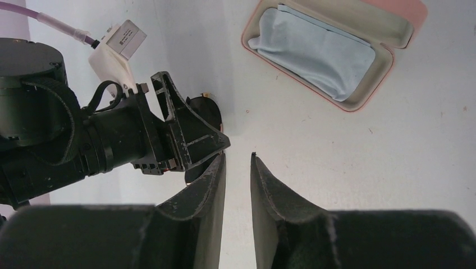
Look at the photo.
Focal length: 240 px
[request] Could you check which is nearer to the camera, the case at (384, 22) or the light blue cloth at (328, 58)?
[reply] case
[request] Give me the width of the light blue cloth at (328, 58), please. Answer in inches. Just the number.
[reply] 2.1
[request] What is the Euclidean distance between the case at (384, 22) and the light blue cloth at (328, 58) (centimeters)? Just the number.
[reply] 6.8
